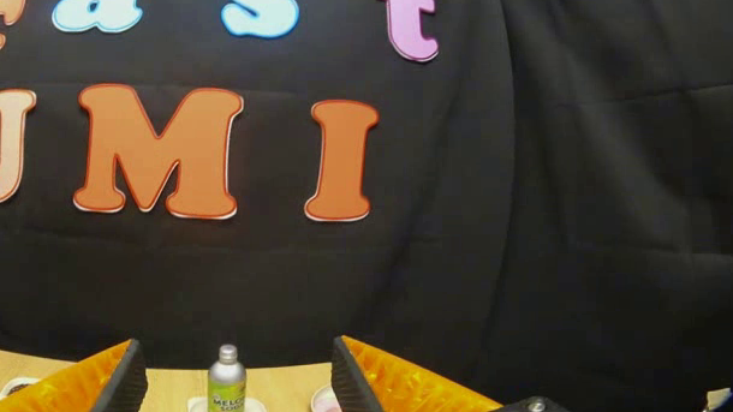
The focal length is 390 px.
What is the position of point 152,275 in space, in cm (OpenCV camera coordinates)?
(-44.3, 18.0, 73.4)

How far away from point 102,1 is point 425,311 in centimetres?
117.2

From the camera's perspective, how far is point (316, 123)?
0.835 meters

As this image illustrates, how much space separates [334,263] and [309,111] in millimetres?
395

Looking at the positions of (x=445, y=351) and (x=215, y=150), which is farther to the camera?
(x=445, y=351)

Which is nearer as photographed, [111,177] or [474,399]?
[474,399]

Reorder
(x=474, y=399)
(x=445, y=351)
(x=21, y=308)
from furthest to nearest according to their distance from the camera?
1. (x=445, y=351)
2. (x=21, y=308)
3. (x=474, y=399)

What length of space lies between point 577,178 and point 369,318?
2.156ft

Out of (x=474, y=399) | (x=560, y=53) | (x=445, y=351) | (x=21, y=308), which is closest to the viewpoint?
(x=474, y=399)

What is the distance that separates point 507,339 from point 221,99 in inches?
40.10

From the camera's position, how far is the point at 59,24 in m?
0.579

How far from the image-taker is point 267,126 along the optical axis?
2.596ft

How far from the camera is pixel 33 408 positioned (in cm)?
6.5

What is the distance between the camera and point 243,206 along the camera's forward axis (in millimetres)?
794

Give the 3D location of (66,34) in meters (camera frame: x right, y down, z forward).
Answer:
(-0.618, -0.437, 0.590)

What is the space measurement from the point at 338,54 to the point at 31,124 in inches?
28.11

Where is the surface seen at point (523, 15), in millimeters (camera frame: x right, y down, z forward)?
(512, -601, 965)

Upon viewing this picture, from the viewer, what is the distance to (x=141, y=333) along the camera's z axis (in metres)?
0.737

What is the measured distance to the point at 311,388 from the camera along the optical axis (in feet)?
2.262

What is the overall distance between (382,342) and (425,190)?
460mm

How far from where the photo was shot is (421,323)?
3.292 ft

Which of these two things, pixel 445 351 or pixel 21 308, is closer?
pixel 21 308

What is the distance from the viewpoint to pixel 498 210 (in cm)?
102.8
